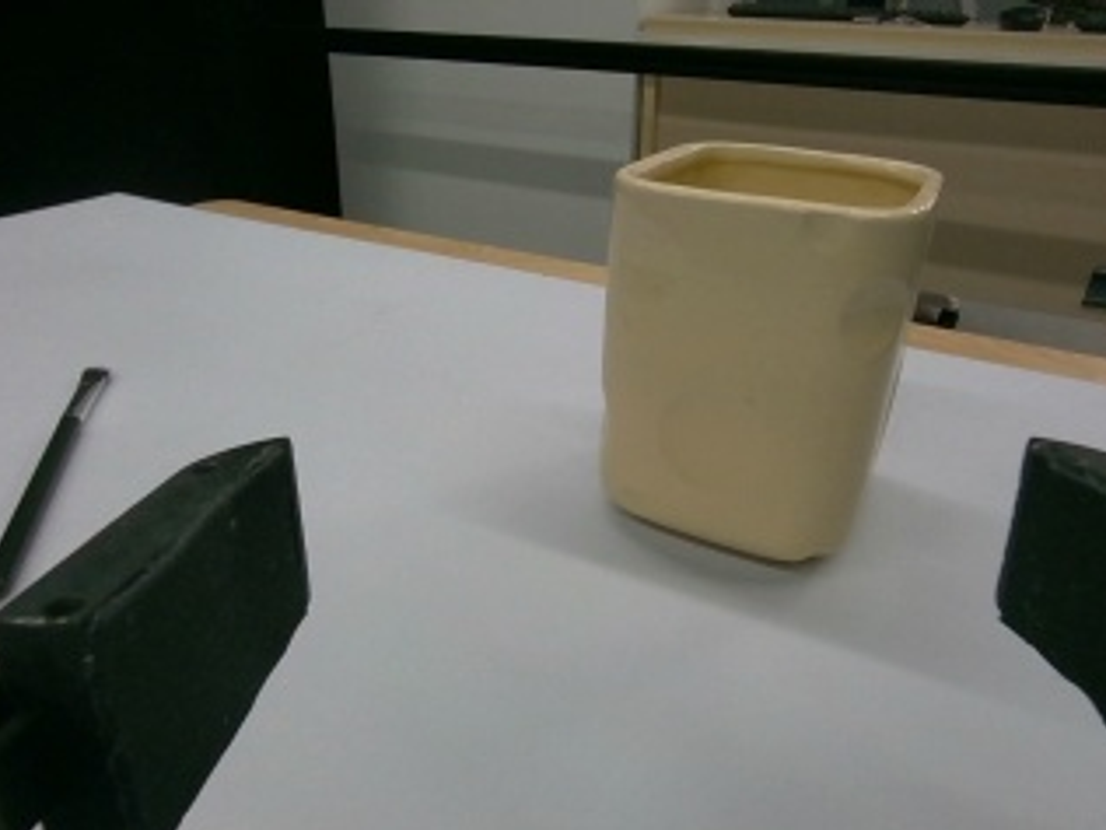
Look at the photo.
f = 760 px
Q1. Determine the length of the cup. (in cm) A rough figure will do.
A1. 13 cm

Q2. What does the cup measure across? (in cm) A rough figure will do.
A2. 8 cm

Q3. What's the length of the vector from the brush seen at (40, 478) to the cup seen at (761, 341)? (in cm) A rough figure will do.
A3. 24 cm

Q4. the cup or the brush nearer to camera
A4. The cup

